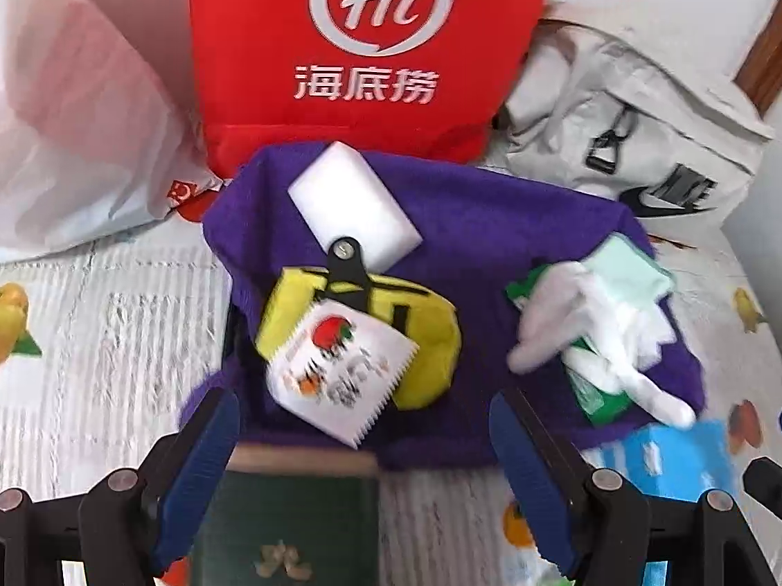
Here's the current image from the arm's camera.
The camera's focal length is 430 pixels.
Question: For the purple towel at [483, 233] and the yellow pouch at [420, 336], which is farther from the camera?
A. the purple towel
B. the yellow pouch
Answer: A.

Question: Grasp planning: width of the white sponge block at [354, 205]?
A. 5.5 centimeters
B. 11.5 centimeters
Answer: A.

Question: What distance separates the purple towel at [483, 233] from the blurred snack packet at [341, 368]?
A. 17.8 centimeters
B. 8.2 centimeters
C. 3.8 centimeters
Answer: A.

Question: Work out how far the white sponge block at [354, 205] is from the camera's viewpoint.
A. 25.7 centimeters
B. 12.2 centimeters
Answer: A.

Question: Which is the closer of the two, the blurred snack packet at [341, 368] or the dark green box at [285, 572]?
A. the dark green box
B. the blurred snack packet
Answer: A.

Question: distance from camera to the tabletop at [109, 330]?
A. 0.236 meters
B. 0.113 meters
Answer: A.

